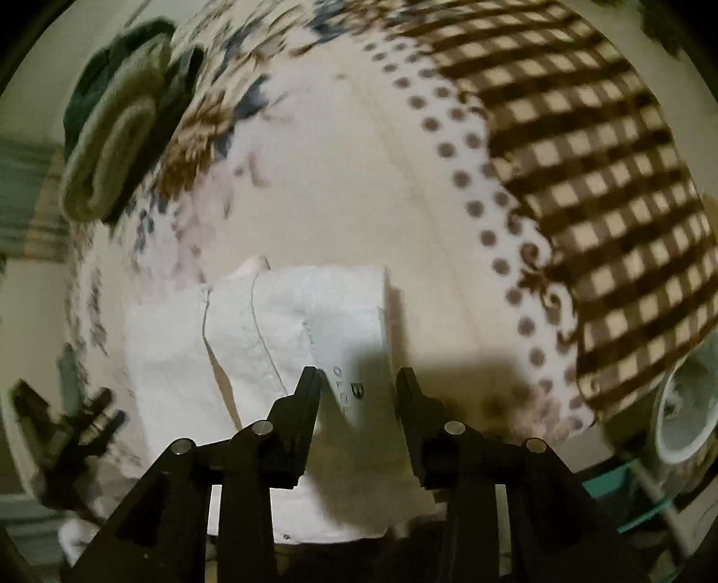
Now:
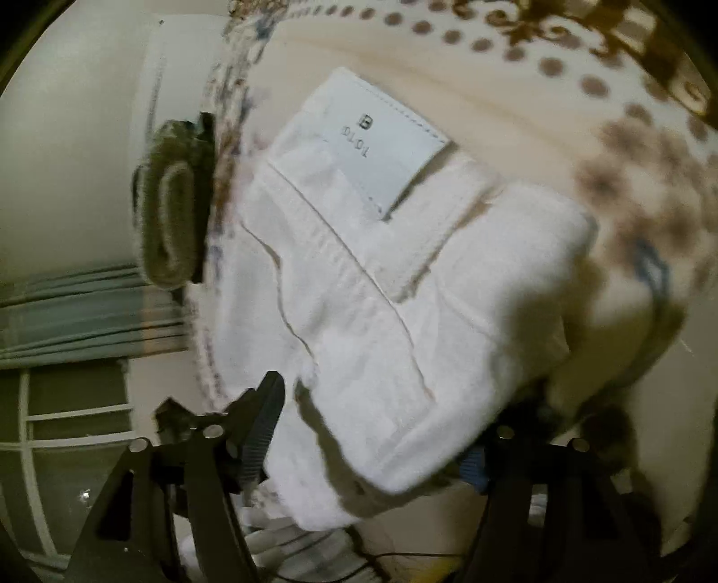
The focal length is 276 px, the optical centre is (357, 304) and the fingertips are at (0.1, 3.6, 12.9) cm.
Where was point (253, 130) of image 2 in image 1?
[252, 146]
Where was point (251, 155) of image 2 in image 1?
[238, 177]
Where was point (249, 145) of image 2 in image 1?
[241, 160]
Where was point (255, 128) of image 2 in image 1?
[256, 145]
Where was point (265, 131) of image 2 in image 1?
[268, 168]
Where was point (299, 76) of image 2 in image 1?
[333, 148]
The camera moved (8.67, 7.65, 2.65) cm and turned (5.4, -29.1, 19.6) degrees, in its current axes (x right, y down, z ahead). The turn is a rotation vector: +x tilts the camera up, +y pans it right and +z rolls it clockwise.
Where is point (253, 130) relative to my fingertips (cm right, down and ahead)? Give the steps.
Same point in image 1: (252, 146)
Lens distortion: large, but it has little effect on this depth
With the camera's turn undone = (252, 146) rotated by (-5.4, 29.1, -19.6) degrees = (359, 207)
Parallax in x = 359 - 253 = 106 px
Pixels from centre = 359 - 357 = 2 px
Depth = (focal length · move right - pixels from centre · move ahead) / parallax = (276 · 8.67 - 2 · 2.65) / 106 = (2392.92 - 5.3) / 106 = 2387.62 / 106 = 22.5 cm
Right of the camera ≈ -10.6 cm
Down from the camera ≈ -17.7 cm
Offset = (right, down, depth) - fingertips = (-10.6, -17.7, 22.5) - (0.1, 3.6, 12.9) = (-10.7, -21.3, 9.6) cm
Would the fingertips close on that exact spot? no
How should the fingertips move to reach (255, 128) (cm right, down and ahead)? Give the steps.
Same point in image 1: (256, 145)
Lens distortion: large, but it has little effect on this depth
With the camera's turn undone = (256, 145) rotated by (-5.4, 29.1, -19.6) degrees = (362, 204)
Parallax in x = 362 - 255 = 107 px
Pixels from centre = 362 - 357 = 5 px
Depth = (focal length · move right - pixels from centre · move ahead) / parallax = (276 · 8.67 - 5 · 2.65) / 107 = (2392.92 - 13.25) / 107 = 2379.67 / 107 = 22.2 cm
Right of the camera ≈ -10.3 cm
Down from the camera ≈ -17.8 cm
Offset = (right, down, depth) - fingertips = (-10.3, -17.8, 22.2) - (0.1, 3.6, 12.9) = (-10.4, -21.4, 9.3) cm
Would the fingertips close on that exact spot? no
